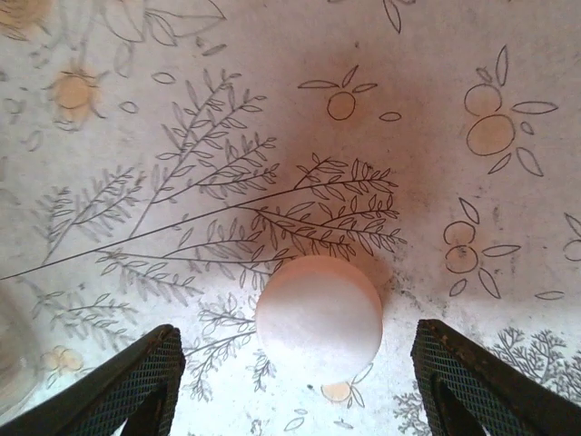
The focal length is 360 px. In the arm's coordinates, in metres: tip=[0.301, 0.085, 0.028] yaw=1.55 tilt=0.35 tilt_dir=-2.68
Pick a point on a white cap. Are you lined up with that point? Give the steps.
White cap: pixel (318, 313)
Going straight down, the gripper lands at: (302, 330)
Error right in the picture ≈ 0.005 m
Error up in the picture ≈ 0.005 m
Picture right, in the arm's axes = (cos(yaw), sin(yaw)) = (cos(1.55), sin(1.55)) = (0.021, 1.000)
Picture up, in the arm's axes = (-sin(yaw), cos(yaw)) = (-1.000, 0.021)
Move = error right × picture right + error up × picture up = 0.005 × (0.021, 1.000) + 0.005 × (-1.000, 0.021) = (-0.005, 0.005) m
New position = tip + move = (0.301, 0.085) + (-0.005, 0.005) = (0.296, 0.090) m
Length of the move = √((-0.005)² + 0.005²) = 0.007 m
Lined up (within 0.02 m)? 0.007 < 0.02, so yes
